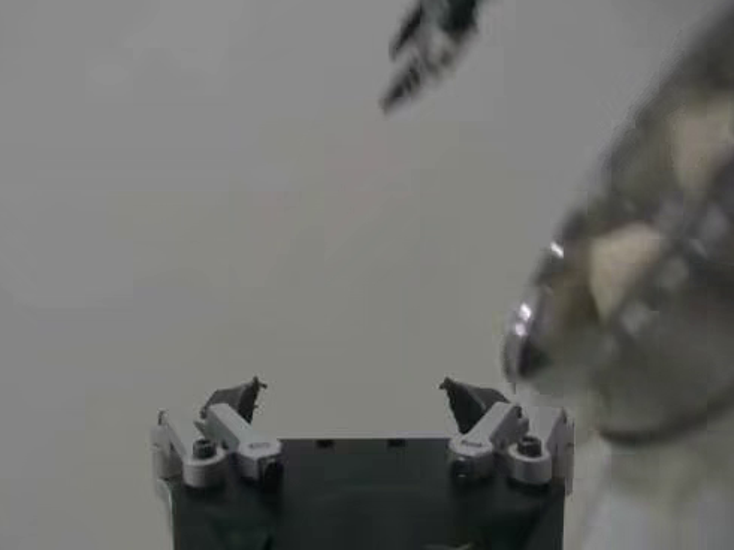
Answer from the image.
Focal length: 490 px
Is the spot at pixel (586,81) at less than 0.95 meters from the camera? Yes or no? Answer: yes
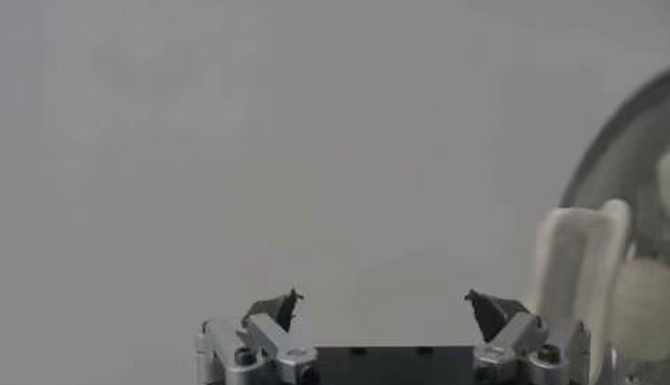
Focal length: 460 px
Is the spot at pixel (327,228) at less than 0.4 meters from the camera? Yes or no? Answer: no
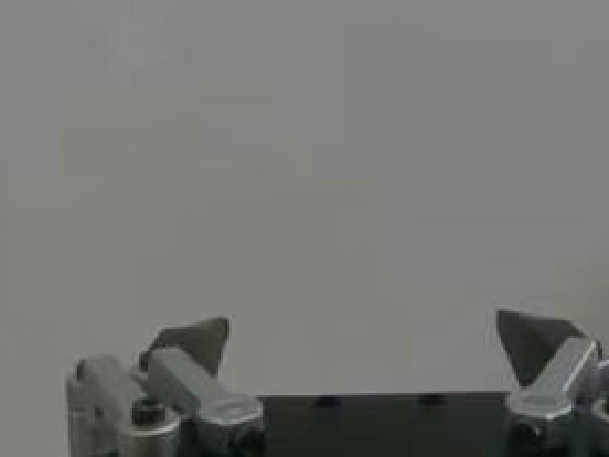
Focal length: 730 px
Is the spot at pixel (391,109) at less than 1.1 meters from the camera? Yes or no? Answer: yes
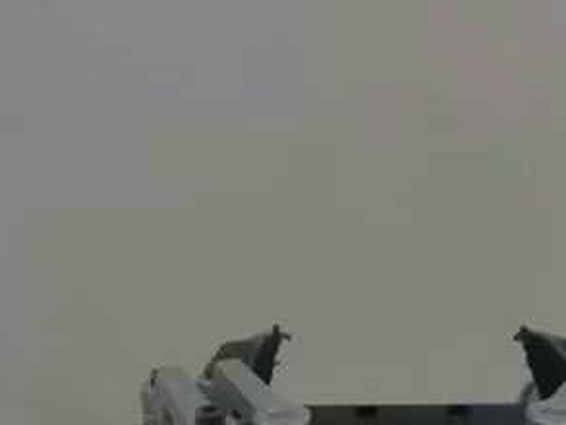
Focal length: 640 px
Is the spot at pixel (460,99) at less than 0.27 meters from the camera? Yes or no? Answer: no
